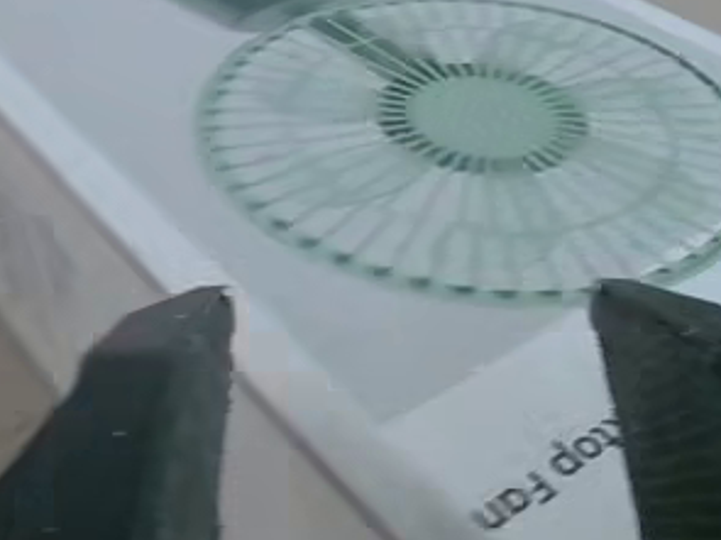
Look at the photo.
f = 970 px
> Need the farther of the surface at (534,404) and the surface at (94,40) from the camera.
The surface at (94,40) is farther.
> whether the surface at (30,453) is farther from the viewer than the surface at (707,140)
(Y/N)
N.
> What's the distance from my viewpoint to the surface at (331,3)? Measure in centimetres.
Maybe 22.8 cm.
